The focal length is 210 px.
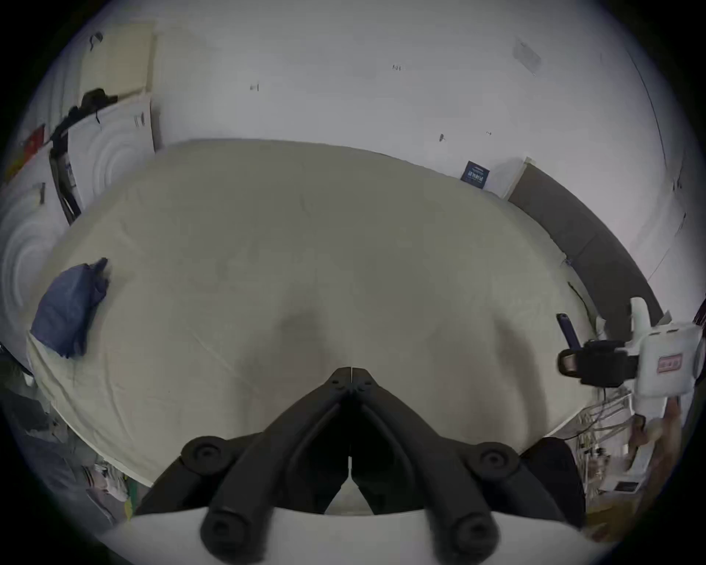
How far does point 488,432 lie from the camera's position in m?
0.188

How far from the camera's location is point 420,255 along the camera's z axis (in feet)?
1.248

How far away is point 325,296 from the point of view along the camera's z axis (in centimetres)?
27.5

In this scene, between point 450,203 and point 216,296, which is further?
point 450,203

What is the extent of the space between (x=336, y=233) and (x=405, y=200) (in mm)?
280

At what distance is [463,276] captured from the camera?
37.3cm

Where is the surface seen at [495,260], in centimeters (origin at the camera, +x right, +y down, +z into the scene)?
(36.4, -5.8, 45.2)

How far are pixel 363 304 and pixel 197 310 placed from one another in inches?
8.67

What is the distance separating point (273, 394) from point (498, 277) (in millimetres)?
489

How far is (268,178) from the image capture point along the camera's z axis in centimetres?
45.9

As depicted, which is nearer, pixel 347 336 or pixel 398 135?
pixel 347 336

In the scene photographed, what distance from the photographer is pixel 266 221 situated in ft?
1.128

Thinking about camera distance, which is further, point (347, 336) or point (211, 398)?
point (347, 336)

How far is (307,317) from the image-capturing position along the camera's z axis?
249 millimetres

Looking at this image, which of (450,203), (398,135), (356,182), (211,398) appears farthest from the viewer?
(398,135)

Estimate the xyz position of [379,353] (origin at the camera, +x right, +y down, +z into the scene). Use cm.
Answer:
(3.1, 8.4, 24.0)

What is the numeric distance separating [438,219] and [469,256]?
0.138 metres

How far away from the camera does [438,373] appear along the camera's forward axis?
0.775 feet

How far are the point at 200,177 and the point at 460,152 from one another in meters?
1.215

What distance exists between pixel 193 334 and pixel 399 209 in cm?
48.3

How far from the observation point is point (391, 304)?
29.0 cm

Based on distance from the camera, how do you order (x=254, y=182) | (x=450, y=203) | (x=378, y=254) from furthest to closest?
(x=450, y=203) → (x=254, y=182) → (x=378, y=254)

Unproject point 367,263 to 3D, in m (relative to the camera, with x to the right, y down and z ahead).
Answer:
(0.023, -0.032, 0.332)
